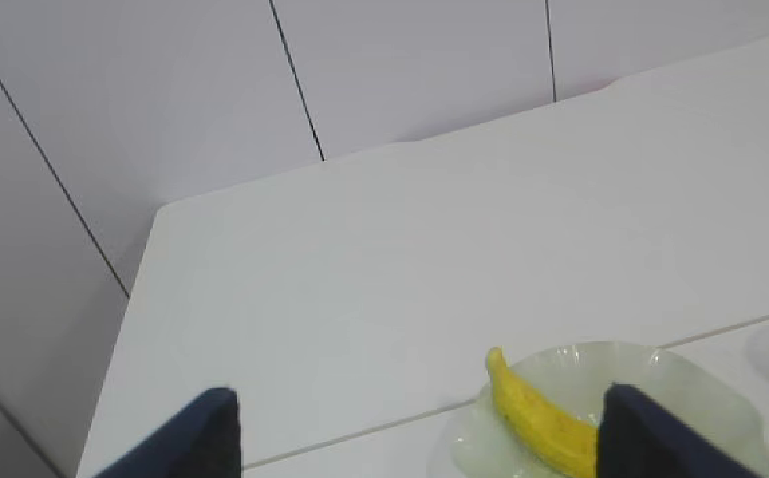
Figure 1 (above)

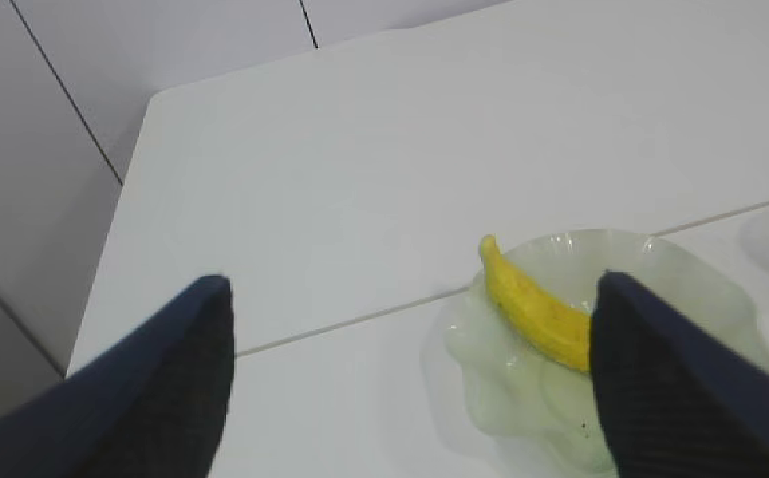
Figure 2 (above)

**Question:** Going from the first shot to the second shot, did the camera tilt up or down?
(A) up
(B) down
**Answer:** (B) down

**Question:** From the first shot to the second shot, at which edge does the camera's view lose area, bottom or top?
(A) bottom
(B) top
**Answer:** (B) top

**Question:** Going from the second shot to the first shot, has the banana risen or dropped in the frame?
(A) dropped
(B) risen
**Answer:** (A) dropped

